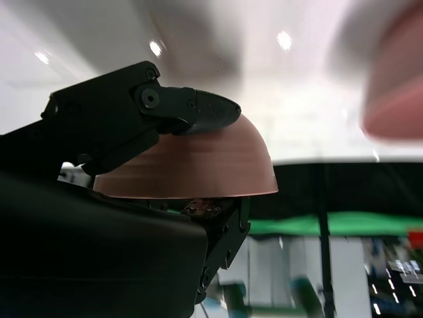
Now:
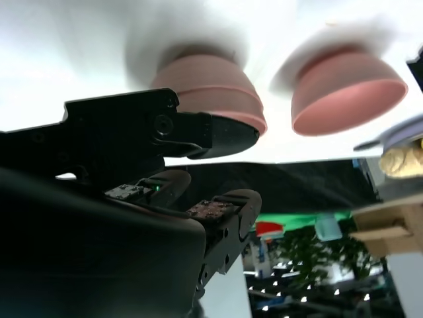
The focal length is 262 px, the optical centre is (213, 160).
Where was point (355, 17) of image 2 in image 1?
out of view
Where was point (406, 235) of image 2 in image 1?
out of view
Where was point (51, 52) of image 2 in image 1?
[251, 33]
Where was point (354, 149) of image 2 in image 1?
out of view
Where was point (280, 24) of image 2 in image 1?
out of view
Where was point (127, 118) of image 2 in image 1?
on the gripper
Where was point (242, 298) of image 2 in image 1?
[359, 301]
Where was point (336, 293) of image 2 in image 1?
out of view
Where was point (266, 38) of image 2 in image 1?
out of view
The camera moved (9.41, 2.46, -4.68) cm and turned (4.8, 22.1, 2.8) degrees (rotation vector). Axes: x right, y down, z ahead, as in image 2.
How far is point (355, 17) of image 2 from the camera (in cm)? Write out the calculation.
In image 1: out of view, so can't triangulate
Depth by eye ≈ 23.9 cm
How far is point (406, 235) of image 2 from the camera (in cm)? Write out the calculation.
In image 1: out of view, so can't triangulate
Depth by eye ≈ 154.8 cm
